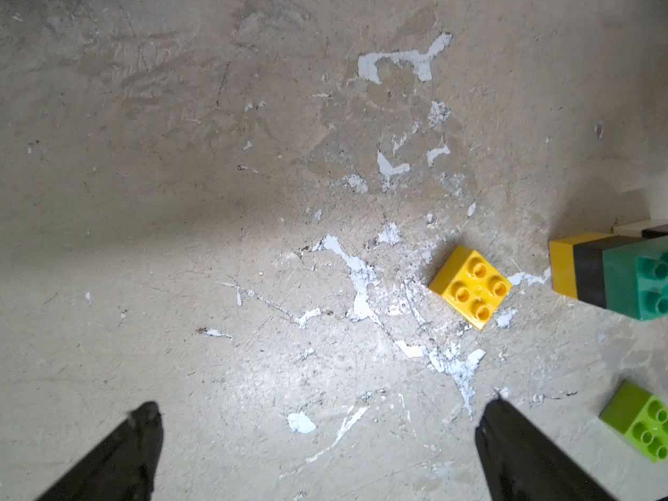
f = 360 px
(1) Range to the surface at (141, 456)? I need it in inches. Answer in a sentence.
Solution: Along the camera's viewing axis, the surface at (141, 456) is 3.5 in out.
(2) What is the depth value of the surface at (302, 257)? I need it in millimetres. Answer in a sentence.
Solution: The surface at (302, 257) sits 209 mm from the camera.
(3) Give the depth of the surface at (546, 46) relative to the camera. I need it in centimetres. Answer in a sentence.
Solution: Seen from the camera, the surface at (546, 46) lies at a depth of 21.7 cm.
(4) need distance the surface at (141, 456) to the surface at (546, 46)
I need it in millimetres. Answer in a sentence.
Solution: Taking depth into account, the surface at (141, 456) and the surface at (546, 46) are 277 mm apart.
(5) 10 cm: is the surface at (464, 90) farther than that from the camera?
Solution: yes
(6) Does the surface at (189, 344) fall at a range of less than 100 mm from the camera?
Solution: no
